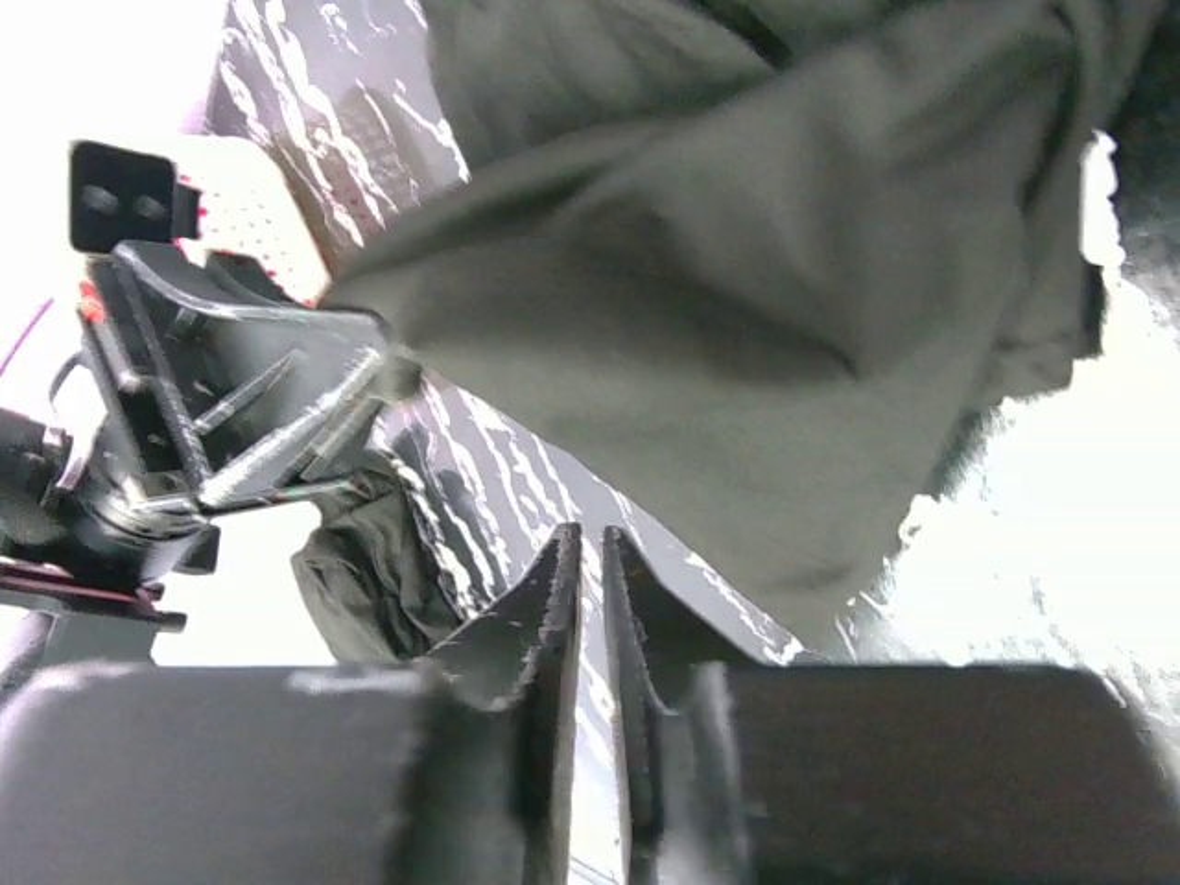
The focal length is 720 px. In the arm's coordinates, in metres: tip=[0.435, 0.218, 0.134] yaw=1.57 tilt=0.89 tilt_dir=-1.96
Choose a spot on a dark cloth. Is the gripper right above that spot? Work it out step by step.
Dark cloth: pixel (756, 240)
Going straight down, the gripper lands at: (821, 410)
Offset right in the picture ≈ -0.031 m
Offset up in the picture ≈ 0.039 m
Picture right, in the arm's axes = (cos(yaw), sin(yaw)) = (cos(1.57), sin(1.57)) = (0.001, 1.000)
Picture up, in the arm's axes = (-sin(yaw), cos(yaw)) = (-1.000, 0.001)
Move = offset right × picture right + offset up × picture up = -0.031 × (0.001, 1.000) + 0.039 × (-1.000, 0.001) = (-0.039, -0.031) m
Goal = tip + move = (0.435, 0.218) + (-0.039, -0.031) = (0.396, 0.187) m
Distance to move = √((-0.039)² + (-0.031)²) = 0.050 m
Lined up (within 0.02 m)? 0.050 ≥ 0.02, so no
